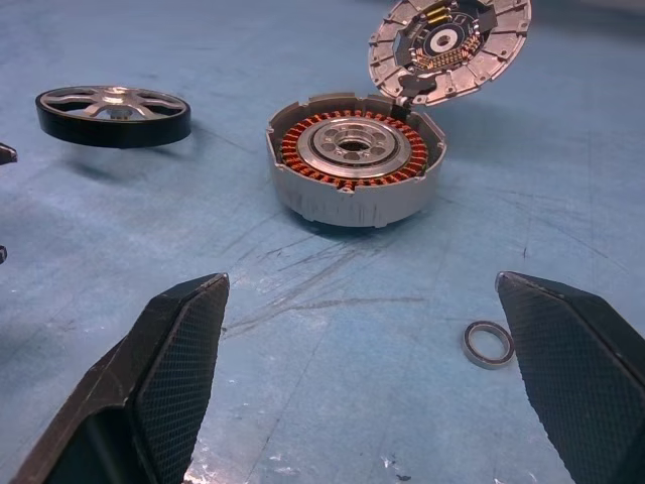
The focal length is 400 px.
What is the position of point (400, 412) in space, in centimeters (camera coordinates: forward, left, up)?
(14.9, -3.2, -6.4)

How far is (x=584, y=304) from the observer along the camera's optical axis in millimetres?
75

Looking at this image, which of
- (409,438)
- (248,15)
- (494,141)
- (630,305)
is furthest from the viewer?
(248,15)

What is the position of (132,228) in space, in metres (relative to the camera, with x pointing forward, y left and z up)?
(0.212, 0.098, 0.008)

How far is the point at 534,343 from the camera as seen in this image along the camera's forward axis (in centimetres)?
8.4

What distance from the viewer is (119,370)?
64 mm

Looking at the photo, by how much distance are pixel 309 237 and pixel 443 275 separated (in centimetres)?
7.0

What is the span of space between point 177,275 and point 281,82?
0.691 ft

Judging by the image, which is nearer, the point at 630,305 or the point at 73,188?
the point at 630,305

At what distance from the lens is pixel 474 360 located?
16.2 cm

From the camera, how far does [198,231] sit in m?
0.211

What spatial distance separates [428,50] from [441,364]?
0.190 m

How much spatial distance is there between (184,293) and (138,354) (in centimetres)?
1.8

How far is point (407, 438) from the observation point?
143 millimetres

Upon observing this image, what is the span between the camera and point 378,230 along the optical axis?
21.3cm

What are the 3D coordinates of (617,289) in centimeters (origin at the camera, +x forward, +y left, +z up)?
(18.7, -14.4, -2.3)

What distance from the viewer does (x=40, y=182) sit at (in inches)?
9.40

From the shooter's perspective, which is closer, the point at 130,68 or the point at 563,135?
the point at 563,135

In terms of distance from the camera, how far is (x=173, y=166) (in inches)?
9.85

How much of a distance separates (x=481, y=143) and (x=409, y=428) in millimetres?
200

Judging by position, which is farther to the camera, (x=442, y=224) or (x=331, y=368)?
(x=442, y=224)

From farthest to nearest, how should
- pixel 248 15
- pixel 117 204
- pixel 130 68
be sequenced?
pixel 248 15
pixel 130 68
pixel 117 204

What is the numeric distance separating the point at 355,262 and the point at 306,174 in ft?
0.164
